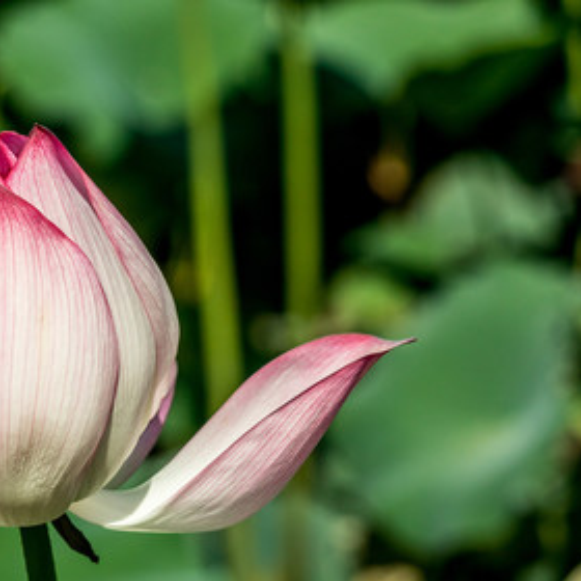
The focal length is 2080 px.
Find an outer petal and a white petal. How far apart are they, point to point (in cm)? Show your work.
Outer petal: at (119, 285), depth ≈ 51.9 cm
White petal: at (17, 370), depth ≈ 50.5 cm
Gap in the image plane ≈ 3.3 cm
Depth gap = 51.9 − 50.5 = 1.4 cm
Distance = √(gap in the image plane² + depth gap²) = √(3.3² + 1.4²) = 3.6 cm
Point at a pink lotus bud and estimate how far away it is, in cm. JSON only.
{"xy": [19, 401], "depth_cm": 50.7}
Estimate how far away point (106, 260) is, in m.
0.52
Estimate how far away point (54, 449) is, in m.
0.51
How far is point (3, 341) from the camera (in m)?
0.50
